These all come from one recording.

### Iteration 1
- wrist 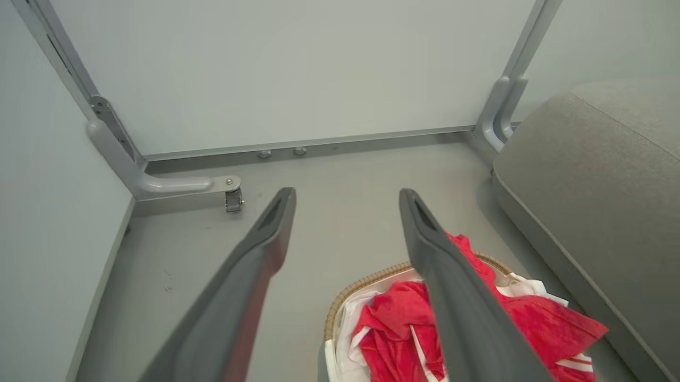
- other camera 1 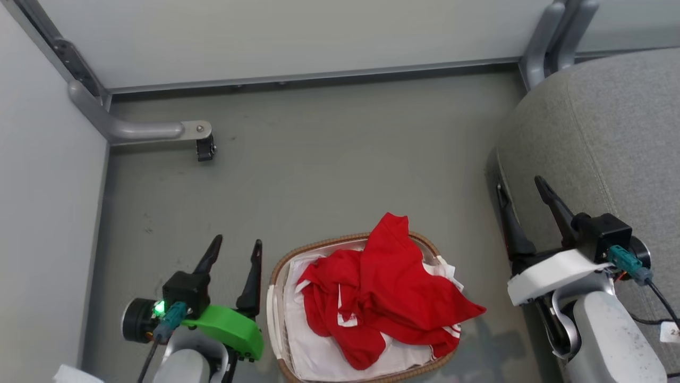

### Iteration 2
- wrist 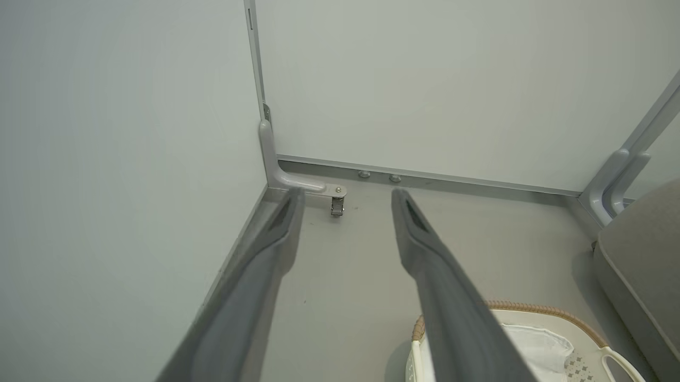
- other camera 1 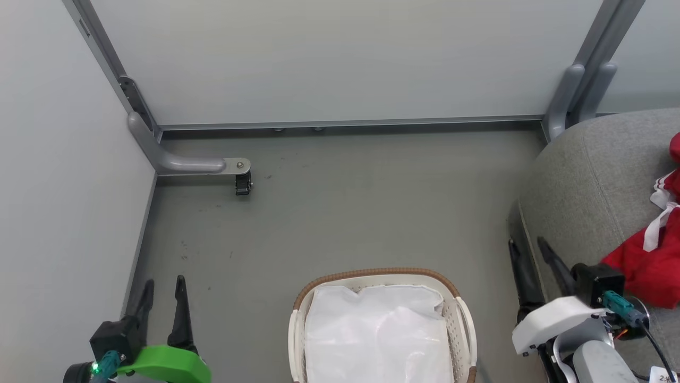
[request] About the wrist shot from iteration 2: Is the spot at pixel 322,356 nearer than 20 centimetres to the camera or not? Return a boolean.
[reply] False
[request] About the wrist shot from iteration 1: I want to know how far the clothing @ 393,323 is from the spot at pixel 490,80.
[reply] My estimate is 67.1 centimetres.
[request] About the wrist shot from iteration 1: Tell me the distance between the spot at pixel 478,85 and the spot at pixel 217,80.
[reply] That's roughly 64.2 centimetres.
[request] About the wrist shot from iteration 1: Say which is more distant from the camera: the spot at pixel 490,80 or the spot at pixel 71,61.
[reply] It would be the spot at pixel 490,80.
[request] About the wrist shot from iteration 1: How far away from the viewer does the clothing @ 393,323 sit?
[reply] Close to 31.6 centimetres.
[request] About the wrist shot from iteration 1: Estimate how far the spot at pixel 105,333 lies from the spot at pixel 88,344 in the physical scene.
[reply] Looks like 2.4 centimetres.
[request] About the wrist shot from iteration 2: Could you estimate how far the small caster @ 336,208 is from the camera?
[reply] 61.8 centimetres or so.
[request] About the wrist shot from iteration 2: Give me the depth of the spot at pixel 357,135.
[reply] The depth is 69.3 centimetres.
